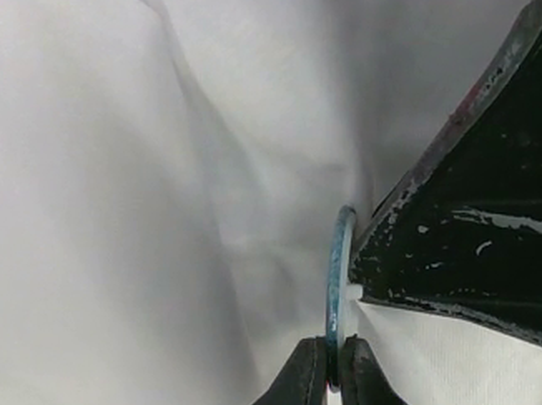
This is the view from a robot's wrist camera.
The off-center distance of the garment @ <95, 103> from the gripper centerline is 5.0 cm left.
Projected onto the approach axis, the distance from the fingertips to the garment @ <95, 103> comes to 3.1 cm.
